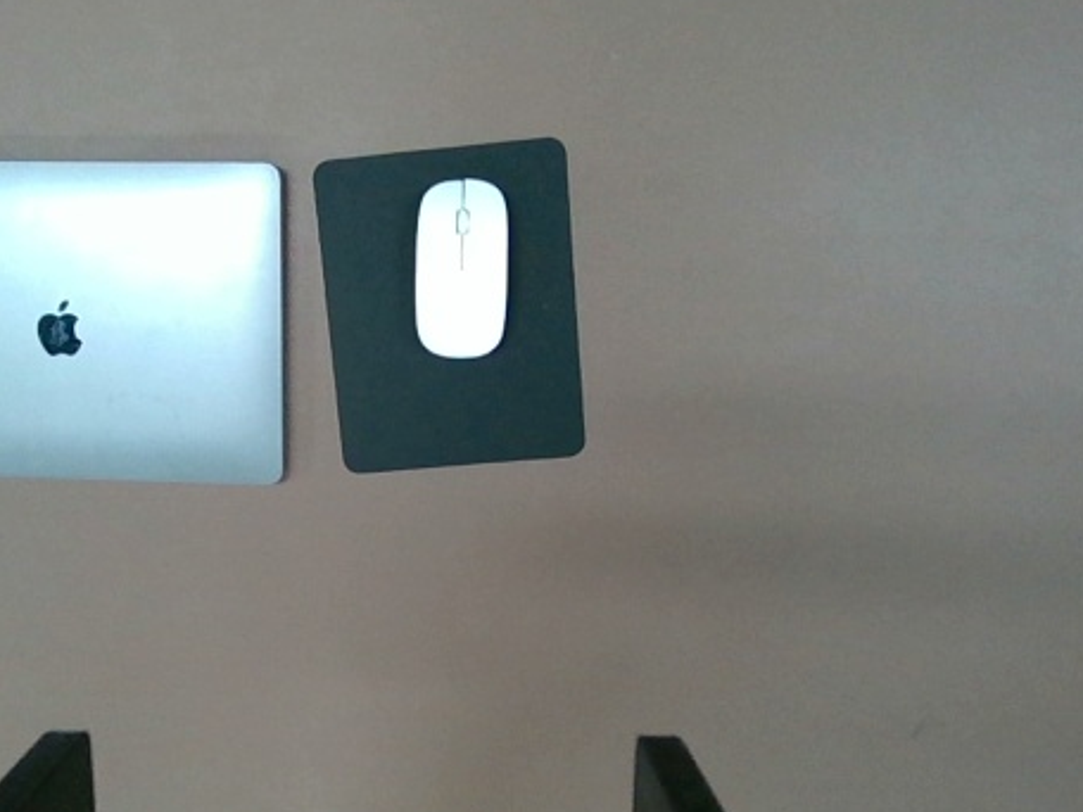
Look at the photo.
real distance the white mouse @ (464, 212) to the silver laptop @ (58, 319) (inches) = 11.0
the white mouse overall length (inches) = 4.5
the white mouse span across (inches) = 2.3
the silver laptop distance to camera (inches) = 24.2
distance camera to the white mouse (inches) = 22.9
